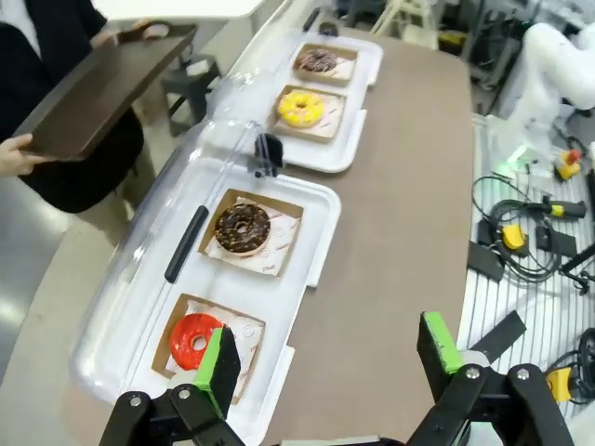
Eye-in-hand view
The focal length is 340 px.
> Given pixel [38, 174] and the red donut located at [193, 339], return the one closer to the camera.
The red donut located at [193, 339] is closer to the camera.
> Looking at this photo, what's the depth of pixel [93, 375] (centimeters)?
Roughly 43.1 cm from the viewpoint.
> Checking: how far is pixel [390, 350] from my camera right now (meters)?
0.512 m, roughly.
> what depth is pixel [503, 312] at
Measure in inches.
It's 24.9 in away.
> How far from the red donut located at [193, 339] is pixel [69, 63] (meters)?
Estimated: 0.606 m.
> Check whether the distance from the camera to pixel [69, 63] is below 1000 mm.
Yep
